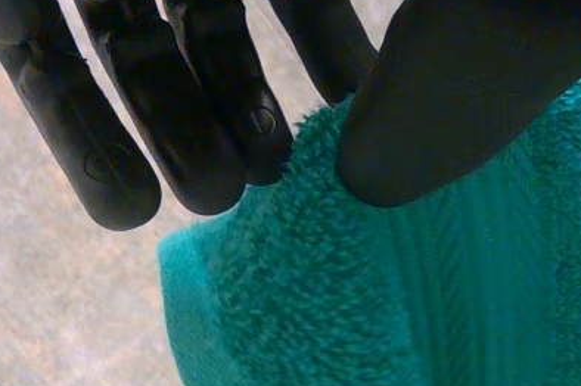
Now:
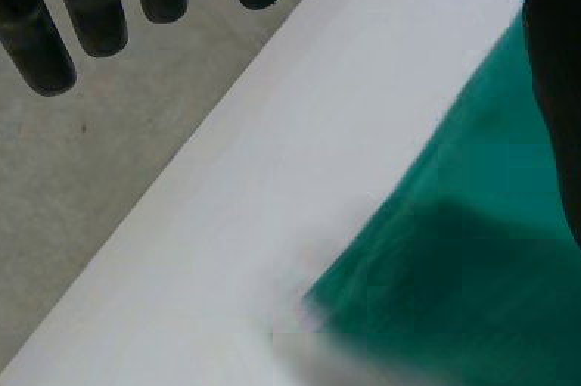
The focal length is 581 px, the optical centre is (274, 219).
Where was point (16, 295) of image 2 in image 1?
out of view
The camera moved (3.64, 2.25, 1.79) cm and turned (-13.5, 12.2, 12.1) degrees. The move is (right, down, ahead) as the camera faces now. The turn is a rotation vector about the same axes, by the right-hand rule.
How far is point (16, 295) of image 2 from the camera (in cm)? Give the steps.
Match in image 1: out of view, so can't triangulate
Depth by eye ≈ 65.7 cm
